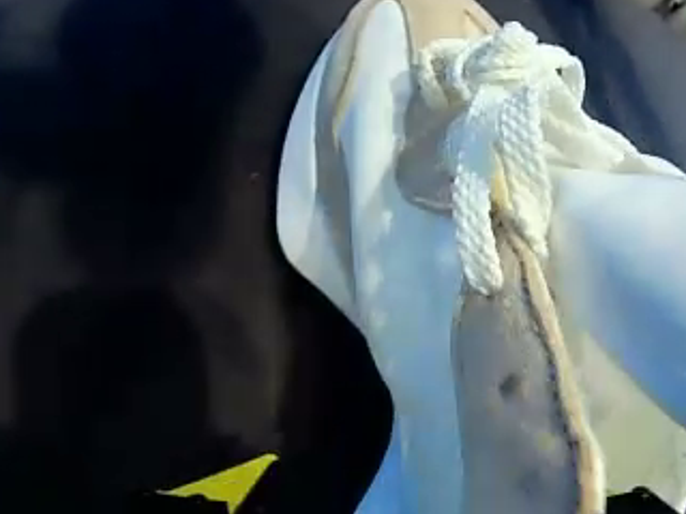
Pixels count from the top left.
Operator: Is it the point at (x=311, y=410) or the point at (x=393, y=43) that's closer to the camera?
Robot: The point at (x=393, y=43).
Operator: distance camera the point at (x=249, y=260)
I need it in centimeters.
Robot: About 16.0 centimetres.
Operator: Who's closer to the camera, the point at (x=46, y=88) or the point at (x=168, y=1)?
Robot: The point at (x=46, y=88).
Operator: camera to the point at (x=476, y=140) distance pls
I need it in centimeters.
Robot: About 7.7 centimetres.
